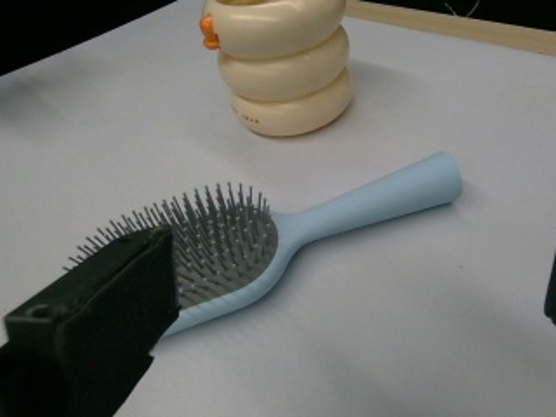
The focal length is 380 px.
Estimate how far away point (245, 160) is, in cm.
29.3
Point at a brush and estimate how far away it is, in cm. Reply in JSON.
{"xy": [240, 240], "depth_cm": 20.3}
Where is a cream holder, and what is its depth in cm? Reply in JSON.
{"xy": [278, 39], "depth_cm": 24.3}
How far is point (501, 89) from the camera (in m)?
0.31
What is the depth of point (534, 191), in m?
0.23
